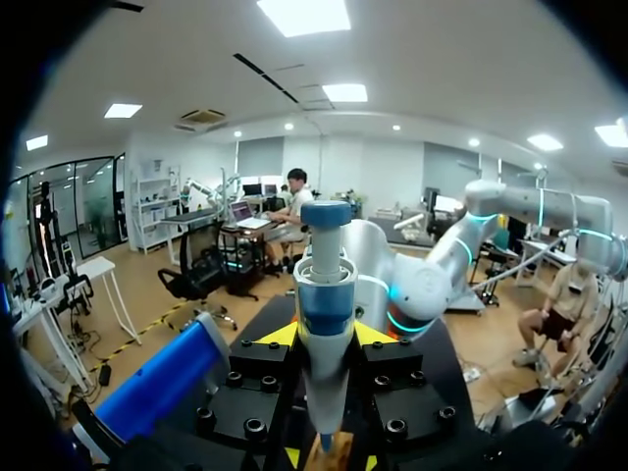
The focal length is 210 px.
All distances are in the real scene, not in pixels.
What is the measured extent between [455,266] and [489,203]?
219 mm

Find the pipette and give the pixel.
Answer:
(324, 313)

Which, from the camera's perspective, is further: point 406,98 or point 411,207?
point 411,207

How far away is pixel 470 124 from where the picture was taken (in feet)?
8.545

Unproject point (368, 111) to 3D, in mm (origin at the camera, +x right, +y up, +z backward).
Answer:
(806, 2376, -3107)

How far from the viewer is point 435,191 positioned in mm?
4515

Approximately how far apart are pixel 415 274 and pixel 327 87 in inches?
117.00

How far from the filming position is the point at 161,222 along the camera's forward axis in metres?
2.519

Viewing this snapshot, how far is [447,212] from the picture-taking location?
4547 millimetres

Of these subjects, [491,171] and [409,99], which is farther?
[491,171]

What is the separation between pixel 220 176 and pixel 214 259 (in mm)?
4884

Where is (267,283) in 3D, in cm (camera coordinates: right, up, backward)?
(-69.4, -47.9, -250.4)

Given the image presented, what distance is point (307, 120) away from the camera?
3.815 m

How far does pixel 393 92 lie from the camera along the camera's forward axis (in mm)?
2297

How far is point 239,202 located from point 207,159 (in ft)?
12.670

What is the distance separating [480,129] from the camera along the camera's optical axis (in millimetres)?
2653

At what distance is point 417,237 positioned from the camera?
5.934 ft

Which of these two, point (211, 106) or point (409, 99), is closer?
point (409, 99)
